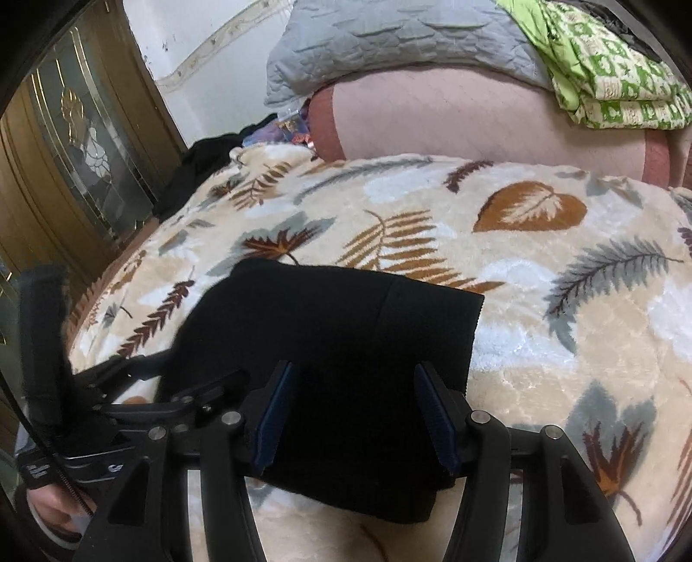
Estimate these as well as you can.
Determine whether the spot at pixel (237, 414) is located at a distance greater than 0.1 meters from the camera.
No.
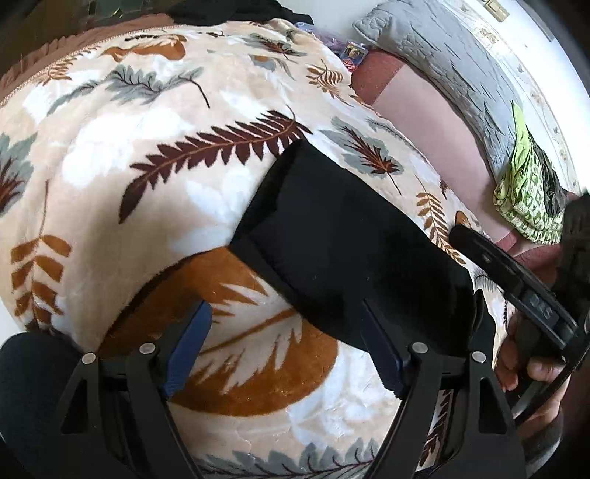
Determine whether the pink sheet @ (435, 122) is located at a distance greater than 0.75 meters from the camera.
No.
